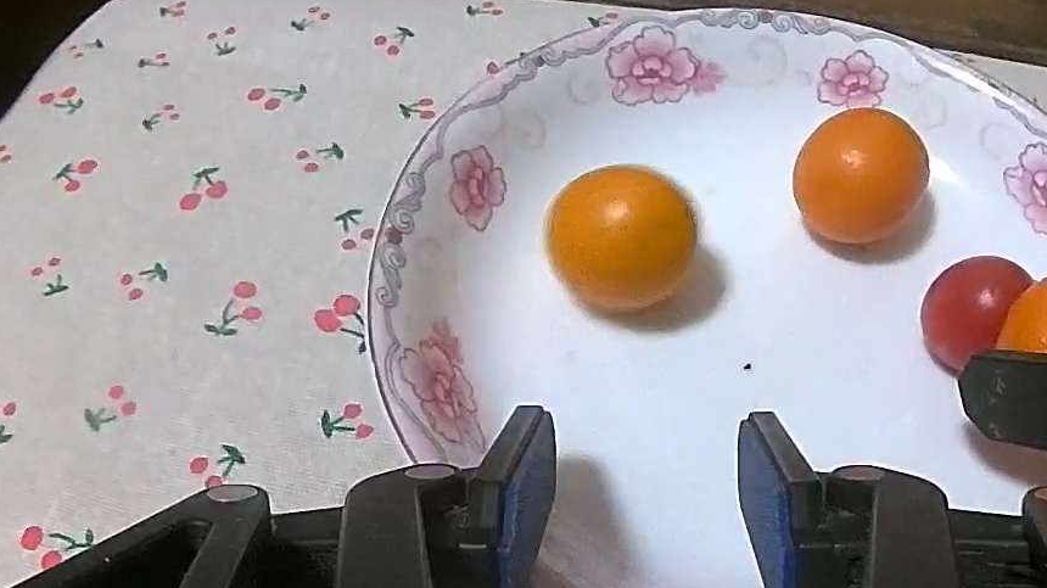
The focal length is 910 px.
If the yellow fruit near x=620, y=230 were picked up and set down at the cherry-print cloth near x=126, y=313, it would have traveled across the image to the left.
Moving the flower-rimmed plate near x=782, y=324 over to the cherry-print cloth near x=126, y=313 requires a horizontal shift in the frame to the left.
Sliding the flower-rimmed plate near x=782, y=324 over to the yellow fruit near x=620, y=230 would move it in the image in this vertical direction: up.
